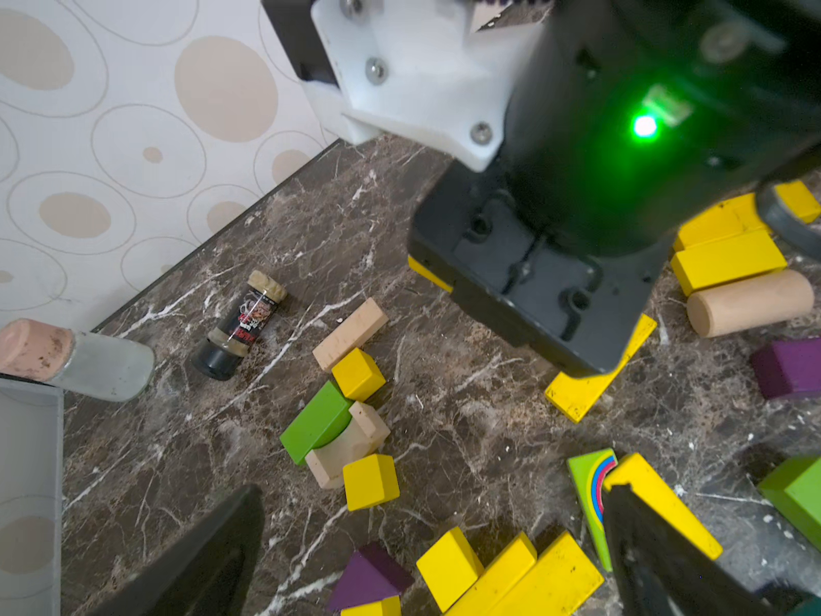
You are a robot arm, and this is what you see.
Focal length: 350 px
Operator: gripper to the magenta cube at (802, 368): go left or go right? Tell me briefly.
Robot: Relative to the end effector, the magenta cube at (802, 368) falls on the right.
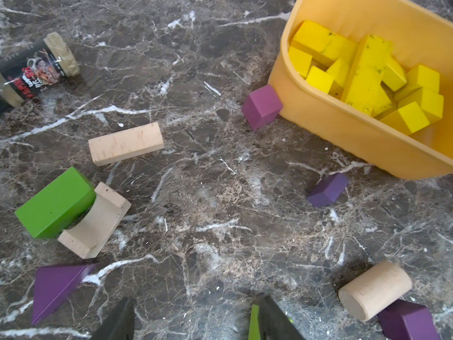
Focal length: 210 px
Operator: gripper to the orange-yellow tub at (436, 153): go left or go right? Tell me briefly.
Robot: Relative to the end effector, the orange-yellow tub at (436, 153) falls on the right.
